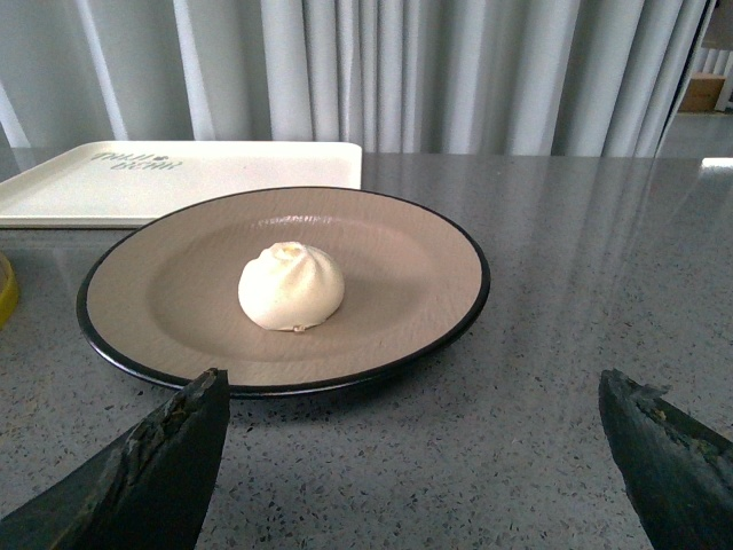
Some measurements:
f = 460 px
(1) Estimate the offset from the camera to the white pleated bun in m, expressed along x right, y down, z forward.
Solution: (-0.038, 0.004, 0.236)
